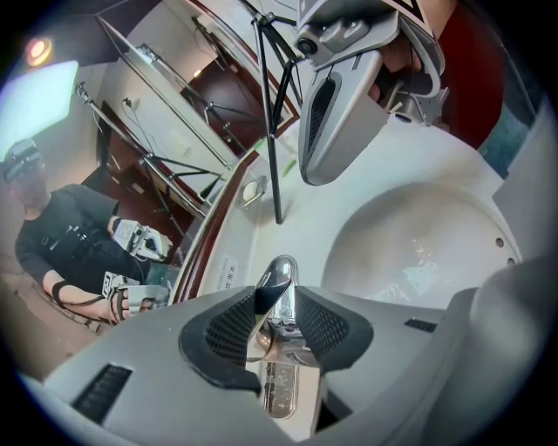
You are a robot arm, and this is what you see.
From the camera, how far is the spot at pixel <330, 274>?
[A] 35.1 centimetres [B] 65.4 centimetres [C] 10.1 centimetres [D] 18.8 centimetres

[D]

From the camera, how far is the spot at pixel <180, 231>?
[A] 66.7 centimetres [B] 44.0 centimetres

[A]

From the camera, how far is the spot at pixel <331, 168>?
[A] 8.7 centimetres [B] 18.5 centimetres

[A]

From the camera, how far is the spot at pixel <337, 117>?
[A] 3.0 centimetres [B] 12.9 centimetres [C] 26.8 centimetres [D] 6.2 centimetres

[D]

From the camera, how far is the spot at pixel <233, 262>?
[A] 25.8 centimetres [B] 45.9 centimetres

[A]

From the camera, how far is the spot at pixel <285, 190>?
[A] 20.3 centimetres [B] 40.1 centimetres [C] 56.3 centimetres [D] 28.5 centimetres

[B]

